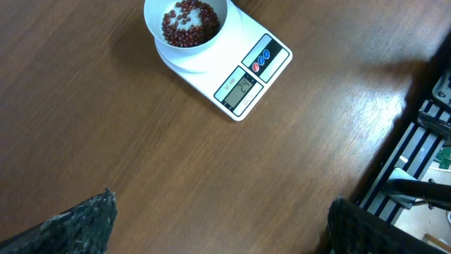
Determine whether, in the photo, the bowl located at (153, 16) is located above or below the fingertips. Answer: above
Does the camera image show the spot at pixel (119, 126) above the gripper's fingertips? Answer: yes
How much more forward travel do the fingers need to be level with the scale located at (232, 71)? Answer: 0.308 metres
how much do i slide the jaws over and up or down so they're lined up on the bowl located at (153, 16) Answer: left 0.108 metres; up 0.071 metres
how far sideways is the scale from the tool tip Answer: right 0.011 metres
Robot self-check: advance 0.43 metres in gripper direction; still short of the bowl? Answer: no
